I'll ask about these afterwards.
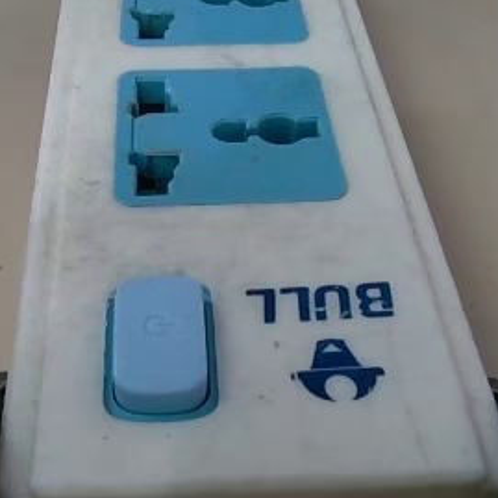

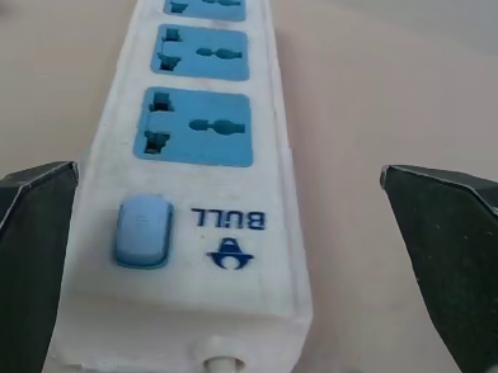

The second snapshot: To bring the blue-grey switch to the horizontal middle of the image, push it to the right.
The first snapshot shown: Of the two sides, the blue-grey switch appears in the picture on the left.
